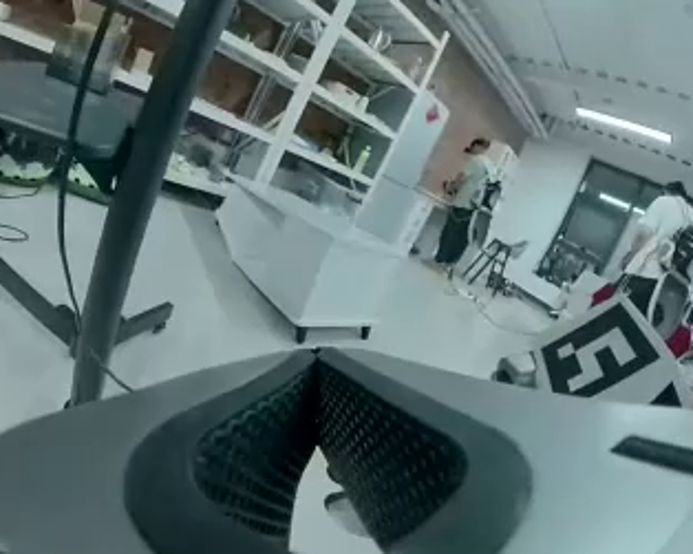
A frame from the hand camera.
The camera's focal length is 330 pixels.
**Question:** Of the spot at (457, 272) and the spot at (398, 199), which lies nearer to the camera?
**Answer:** The spot at (398, 199)

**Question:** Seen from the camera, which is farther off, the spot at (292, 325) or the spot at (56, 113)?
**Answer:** The spot at (292, 325)

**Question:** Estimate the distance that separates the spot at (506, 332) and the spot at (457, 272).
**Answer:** About 1.53 metres

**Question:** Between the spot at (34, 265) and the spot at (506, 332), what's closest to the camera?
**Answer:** The spot at (34, 265)

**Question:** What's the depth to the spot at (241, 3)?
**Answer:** About 1.73 metres

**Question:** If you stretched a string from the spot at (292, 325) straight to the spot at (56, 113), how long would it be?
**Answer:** About 1.21 metres

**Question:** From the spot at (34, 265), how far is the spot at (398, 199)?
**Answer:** About 2.80 metres

